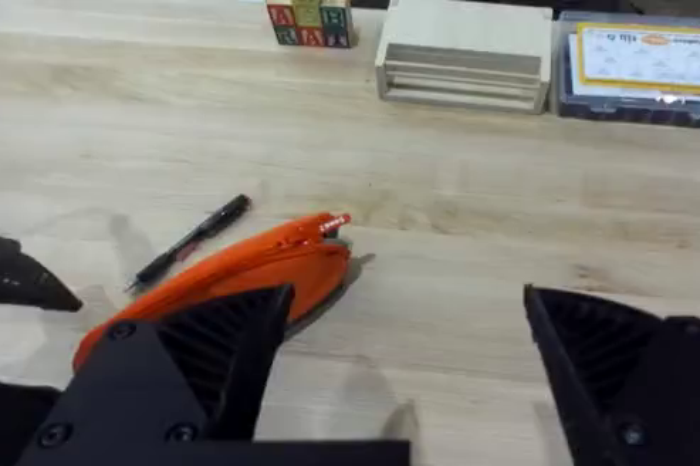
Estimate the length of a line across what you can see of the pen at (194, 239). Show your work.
Actual size ~ 14.3 cm
Endpoints: (128, 291), (248, 198)
Size in pixels = sqrt((248 - 128)**2 + (291 - 198)**2) = 152 px
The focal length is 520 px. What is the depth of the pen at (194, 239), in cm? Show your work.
Distance from the camera = focal length * actual size / size in pixels = 520 * 14.3 / 152 = 48.9 cm
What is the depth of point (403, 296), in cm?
48.6
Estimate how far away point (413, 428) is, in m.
0.434
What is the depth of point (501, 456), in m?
0.424
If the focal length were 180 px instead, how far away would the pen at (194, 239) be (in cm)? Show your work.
Distance from the camera = focal length * actual size / size in pixels = 180 * 14.3 / 152 = 16.9 cm
